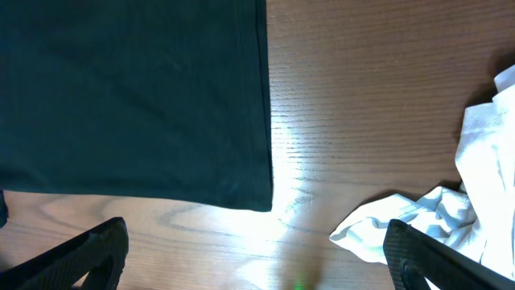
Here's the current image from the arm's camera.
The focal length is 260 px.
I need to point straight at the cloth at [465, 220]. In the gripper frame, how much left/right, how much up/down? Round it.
The gripper should go 18 cm to the right and 8 cm down.

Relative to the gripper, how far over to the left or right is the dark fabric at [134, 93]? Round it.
Roughly 12 cm to the left.

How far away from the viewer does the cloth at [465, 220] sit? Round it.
23 cm, roughly.

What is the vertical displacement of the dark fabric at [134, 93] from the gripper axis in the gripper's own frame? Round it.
Should be 1 cm up.

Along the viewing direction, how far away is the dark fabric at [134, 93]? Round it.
Its depth is about 25 cm.

